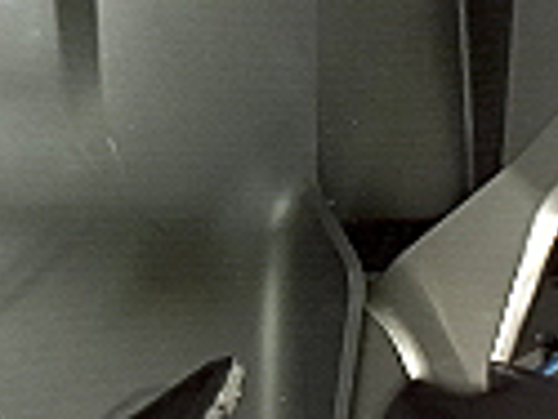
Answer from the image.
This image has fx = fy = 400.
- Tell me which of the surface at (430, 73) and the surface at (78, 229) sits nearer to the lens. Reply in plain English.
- Measured from the camera, the closer of the surface at (430, 73) and the surface at (78, 229) is the surface at (78, 229).
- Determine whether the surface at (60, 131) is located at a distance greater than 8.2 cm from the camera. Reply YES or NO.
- YES
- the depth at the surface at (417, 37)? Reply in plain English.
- From the lens, the surface at (417, 37) is about 32.8 cm away.
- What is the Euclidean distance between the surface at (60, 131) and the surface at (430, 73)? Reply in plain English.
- Straight-line distance, the surface at (60, 131) to the surface at (430, 73): 28.4 cm.
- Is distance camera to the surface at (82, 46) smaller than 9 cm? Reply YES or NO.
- NO
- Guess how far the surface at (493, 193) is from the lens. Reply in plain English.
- From where the picture was taken, the surface at (493, 193) is about 18.1 cm away.
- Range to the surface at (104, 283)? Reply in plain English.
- The estimated depth of the surface at (104, 283) from the camera is 19.4 cm.
